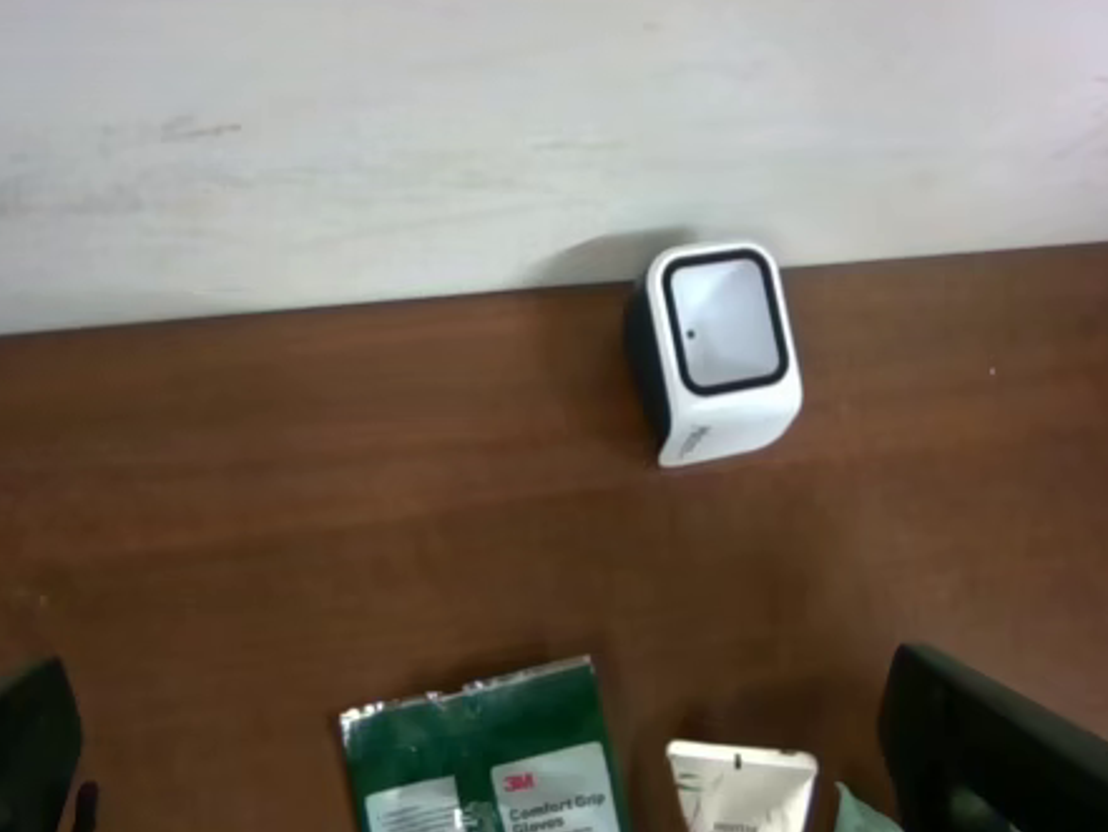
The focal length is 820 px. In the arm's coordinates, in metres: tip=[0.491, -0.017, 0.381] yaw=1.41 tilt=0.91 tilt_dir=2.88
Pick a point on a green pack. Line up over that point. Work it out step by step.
Green pack: pixel (478, 765)
Spot straight below the gripper: (393, 773)
Offset right in the picture ≈ 0.045 m
Offset up in the picture ≈ 0.004 m
Picture right, in the arm's axes = (cos(yaw), sin(yaw)) = (cos(1.41), sin(1.41)) = (0.160, 0.987)
Picture up, in the arm's axes = (-sin(yaw), cos(yaw)) = (-0.987, 0.160)
Move = offset right × picture right + offset up × picture up = 0.045 × (0.160, 0.987) + 0.004 × (-0.987, 0.160) = (0.003, 0.045) m
Goal = tip + move = (0.491, -0.017) + (0.003, 0.045) = (0.494, 0.028) m
Length of the move = √(0.003² + 0.045²) = 0.045 m
Lined up before moving (within 0.02 m)? 0.045 ≥ 0.02, so no
